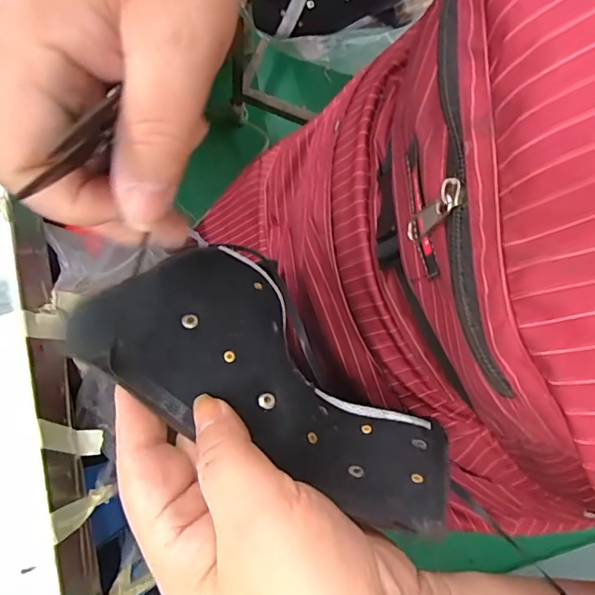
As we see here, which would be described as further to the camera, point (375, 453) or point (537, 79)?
point (375, 453)

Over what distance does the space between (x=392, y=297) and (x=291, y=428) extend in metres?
0.09

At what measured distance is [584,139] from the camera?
119mm

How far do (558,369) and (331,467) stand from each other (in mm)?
100

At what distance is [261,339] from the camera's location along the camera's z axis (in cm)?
20.8

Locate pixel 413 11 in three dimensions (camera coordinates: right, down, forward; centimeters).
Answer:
(12.3, -30.3, 52.1)

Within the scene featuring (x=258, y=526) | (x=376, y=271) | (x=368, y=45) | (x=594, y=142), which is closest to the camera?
(x=594, y=142)

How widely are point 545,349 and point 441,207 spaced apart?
6.0cm

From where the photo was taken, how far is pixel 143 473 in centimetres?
16.6

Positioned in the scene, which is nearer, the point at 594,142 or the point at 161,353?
the point at 594,142

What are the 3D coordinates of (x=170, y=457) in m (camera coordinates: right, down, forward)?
(-0.045, 0.057, 0.174)

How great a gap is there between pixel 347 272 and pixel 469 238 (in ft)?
0.41

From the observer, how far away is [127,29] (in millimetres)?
136

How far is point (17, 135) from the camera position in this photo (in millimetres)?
135

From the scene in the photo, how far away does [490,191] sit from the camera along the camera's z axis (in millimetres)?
145

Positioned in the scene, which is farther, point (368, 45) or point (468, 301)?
point (368, 45)

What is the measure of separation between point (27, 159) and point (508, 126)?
0.444 ft

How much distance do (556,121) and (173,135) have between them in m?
0.10

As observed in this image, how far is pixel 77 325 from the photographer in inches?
7.86

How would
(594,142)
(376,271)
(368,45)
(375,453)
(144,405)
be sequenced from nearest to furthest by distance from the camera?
(594,142) → (144,405) → (375,453) → (376,271) → (368,45)

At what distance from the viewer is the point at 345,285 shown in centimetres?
27.9

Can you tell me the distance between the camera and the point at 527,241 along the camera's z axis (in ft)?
0.43

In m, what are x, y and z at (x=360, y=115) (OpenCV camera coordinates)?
(0.035, -0.102, 0.276)
